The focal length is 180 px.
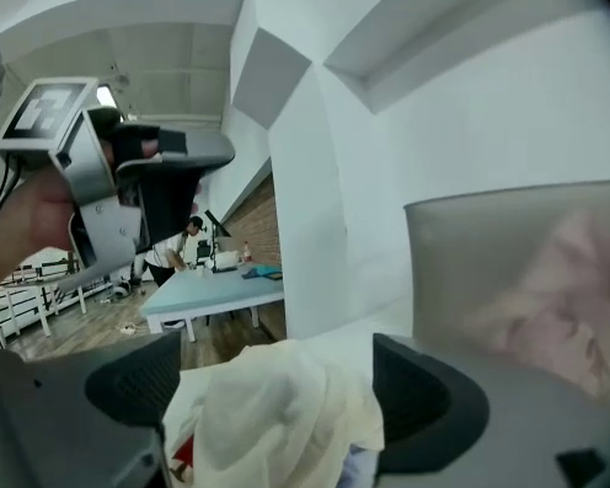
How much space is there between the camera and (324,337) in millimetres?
352

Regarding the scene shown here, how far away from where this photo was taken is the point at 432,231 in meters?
0.186

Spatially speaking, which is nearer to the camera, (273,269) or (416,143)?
(416,143)

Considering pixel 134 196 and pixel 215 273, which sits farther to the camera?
pixel 215 273

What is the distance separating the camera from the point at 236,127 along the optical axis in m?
1.463

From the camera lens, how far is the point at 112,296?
2.559 meters

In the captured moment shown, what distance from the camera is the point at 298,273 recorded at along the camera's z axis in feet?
2.152

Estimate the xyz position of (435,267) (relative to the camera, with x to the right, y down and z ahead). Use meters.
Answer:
(0.142, 0.024, 0.186)

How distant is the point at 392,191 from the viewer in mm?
516

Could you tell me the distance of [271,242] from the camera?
54.74 inches

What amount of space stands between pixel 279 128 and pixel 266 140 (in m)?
0.316

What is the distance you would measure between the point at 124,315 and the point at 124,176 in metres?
3.346

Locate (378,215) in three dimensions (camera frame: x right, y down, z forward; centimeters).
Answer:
(19.2, -7.4, 48.2)

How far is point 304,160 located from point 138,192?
49.8 centimetres

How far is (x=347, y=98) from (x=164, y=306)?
0.955 m

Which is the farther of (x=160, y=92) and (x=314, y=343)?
(x=160, y=92)

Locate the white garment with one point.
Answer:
[269, 454]

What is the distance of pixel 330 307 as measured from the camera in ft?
1.670
